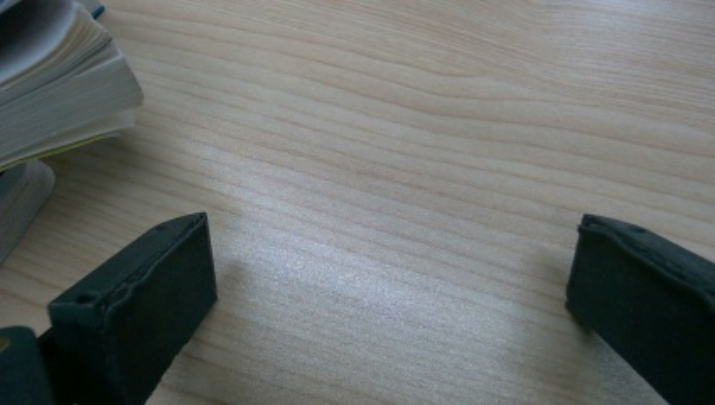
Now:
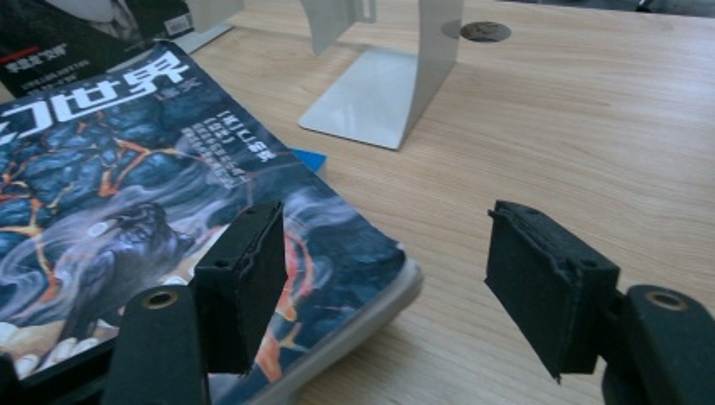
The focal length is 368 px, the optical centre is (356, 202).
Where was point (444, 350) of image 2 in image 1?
[232, 185]
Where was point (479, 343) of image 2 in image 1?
[283, 172]
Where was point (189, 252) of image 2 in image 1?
out of view
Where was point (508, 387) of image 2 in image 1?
[311, 223]
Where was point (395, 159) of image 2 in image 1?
out of view
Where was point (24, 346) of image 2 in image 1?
out of view
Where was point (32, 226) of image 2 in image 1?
out of view
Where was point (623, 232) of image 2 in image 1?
[500, 26]
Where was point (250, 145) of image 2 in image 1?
out of view
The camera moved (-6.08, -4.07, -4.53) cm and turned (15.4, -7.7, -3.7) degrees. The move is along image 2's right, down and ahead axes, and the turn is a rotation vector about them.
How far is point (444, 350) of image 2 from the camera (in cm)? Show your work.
In image 1: (232, 185)
Lens distortion: small
Without the rotation = (232, 185) rotated by (-15.4, 7.7, 3.7) degrees = (281, 278)
Disparity in x = 281 − 444 = -163 px
Pixels from centre = 281 − 356 = -75 px
Depth = (focal length × move right − pixels from centre × move ahead) ÷ disparity = (368 × (-6.08) − (-75) × (-4.53)) ÷ (-163) = (-2237.44 − 339.75) ÷ (-163) = -2577.19 ÷ (-163) = 15.8 cm
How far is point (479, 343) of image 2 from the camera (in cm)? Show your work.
In image 1: (283, 172)
Lens distortion: small
Without the rotation = (283, 172) rotated by (-15.4, 7.7, 3.7) degrees = (332, 268)
Disparity in x = 332 − 479 = -147 px
Pixels from centre = 332 − 356 = -24 px
Depth = (focal length × move right − pixels from centre × move ahead) ÷ disparity = (368 × (-6.08) − (-24) × (-4.53)) ÷ (-147) = (-2237.44 − 108.72) ÷ (-147) = -2346.16 ÷ (-147) = 16.0 cm
